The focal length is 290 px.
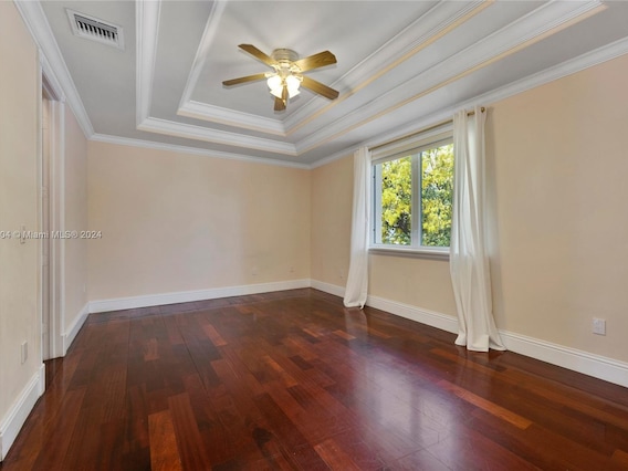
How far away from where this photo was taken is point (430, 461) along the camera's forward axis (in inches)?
56.8

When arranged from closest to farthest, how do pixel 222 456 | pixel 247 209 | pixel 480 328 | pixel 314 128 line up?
pixel 222 456
pixel 480 328
pixel 314 128
pixel 247 209

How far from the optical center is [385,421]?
175 centimetres

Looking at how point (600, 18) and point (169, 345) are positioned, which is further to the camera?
point (169, 345)

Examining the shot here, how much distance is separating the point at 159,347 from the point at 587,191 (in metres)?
4.03

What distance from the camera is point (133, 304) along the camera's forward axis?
14.1 ft

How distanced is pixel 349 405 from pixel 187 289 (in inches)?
142

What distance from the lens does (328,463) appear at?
142cm

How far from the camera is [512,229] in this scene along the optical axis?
278 centimetres

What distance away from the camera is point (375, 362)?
256 cm

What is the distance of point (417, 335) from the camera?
3.21m

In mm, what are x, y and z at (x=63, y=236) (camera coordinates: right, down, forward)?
(-2411, 5, 2800)

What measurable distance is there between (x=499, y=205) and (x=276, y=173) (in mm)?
3804

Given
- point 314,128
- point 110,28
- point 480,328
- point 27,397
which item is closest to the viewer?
point 27,397

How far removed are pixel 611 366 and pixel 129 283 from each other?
212 inches

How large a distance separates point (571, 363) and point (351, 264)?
269 cm

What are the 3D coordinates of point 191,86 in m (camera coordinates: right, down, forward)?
(-1.33, -1.62, 3.17)

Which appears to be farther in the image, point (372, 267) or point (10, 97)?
point (372, 267)

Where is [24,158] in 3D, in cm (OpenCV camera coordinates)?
(-182, -48, 183)

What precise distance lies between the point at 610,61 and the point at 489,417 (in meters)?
2.73

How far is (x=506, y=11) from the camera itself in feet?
6.53

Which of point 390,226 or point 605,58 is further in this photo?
point 390,226

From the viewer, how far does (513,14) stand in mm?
2022
